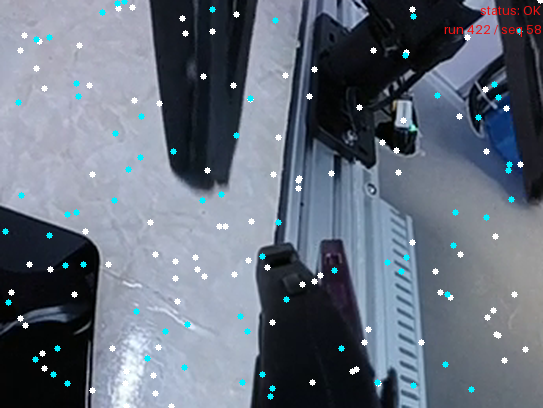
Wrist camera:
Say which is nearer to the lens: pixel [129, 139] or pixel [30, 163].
pixel [30, 163]
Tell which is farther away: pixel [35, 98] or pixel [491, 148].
pixel [491, 148]
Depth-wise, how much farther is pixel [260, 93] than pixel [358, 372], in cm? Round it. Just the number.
37
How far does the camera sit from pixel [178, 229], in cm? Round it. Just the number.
30
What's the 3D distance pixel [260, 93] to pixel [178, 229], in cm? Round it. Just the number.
17
